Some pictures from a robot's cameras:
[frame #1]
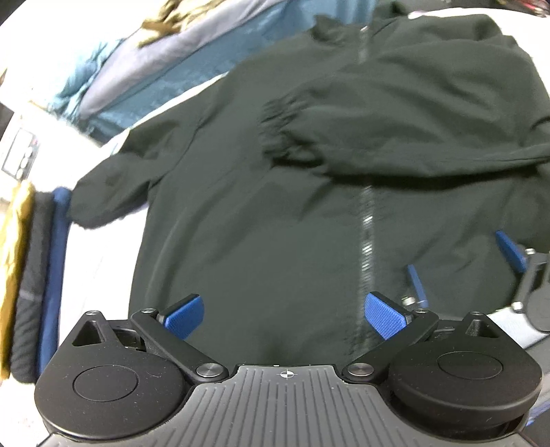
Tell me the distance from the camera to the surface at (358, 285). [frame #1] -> approx. 9 inches
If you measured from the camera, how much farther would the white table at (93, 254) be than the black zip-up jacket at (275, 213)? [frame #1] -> approx. 5 inches
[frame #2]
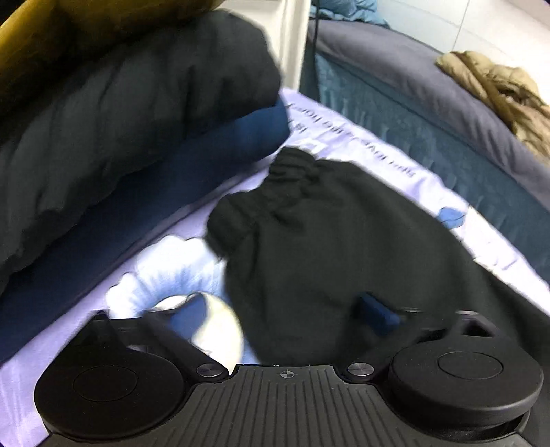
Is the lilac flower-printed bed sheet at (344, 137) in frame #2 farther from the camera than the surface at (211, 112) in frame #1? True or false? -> false
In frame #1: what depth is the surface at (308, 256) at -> approx. 10 inches
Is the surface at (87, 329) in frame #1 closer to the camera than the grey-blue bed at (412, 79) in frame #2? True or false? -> true
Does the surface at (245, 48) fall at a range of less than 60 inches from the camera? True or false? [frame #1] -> true
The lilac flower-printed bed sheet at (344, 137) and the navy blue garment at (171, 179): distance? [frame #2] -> approx. 7 inches
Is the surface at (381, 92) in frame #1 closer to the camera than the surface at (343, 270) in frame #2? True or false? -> false
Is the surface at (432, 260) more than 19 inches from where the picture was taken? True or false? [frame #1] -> false
